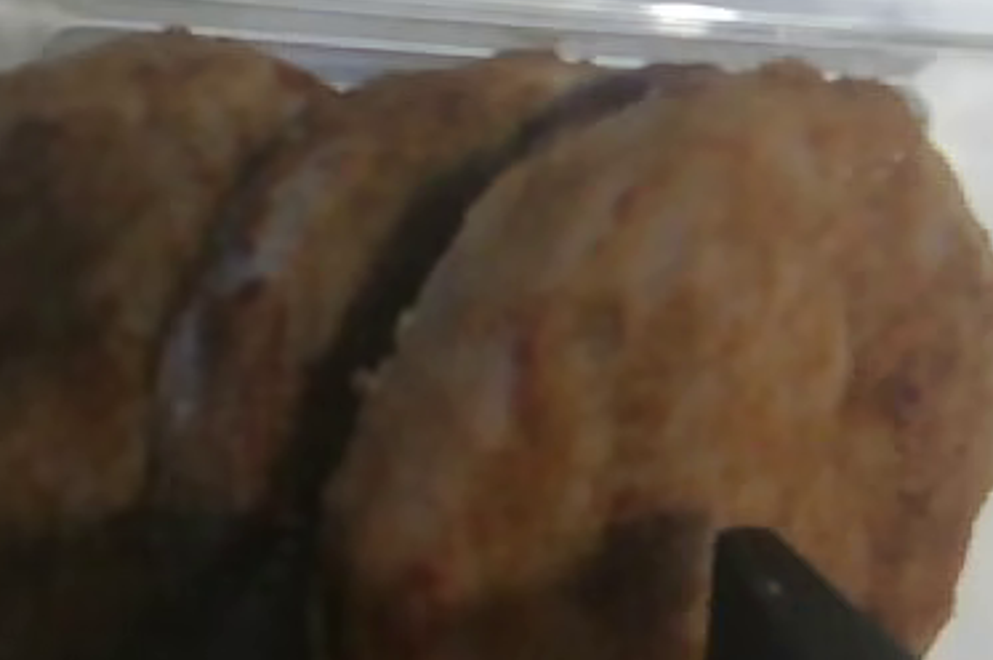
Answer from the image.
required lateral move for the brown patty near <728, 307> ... right
